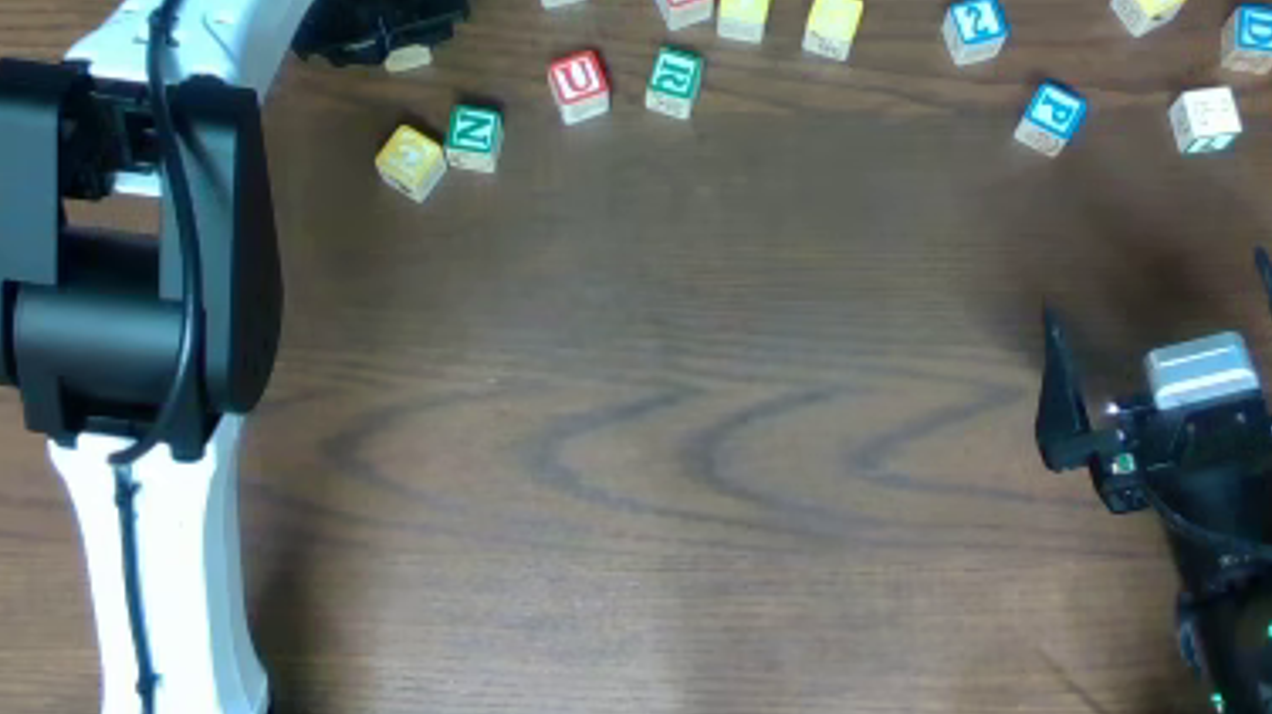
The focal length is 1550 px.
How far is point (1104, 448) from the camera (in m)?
0.71
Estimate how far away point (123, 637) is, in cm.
62.2
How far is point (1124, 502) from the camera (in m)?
0.74
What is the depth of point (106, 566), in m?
0.60
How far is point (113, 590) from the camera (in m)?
0.61
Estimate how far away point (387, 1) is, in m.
0.83
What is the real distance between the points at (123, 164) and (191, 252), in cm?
5.7
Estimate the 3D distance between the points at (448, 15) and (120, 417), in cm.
35.0
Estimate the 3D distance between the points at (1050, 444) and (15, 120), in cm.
47.1
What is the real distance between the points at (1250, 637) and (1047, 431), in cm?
13.0
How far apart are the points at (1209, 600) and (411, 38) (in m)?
0.51
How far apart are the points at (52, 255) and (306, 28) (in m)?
0.35
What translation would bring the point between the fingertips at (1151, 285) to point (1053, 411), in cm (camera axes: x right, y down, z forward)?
-5.7, 5.7, -3.2
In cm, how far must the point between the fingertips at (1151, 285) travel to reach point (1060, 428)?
9.4
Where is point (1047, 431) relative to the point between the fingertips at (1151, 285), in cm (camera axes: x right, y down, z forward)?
-6.2, 6.6, -3.8
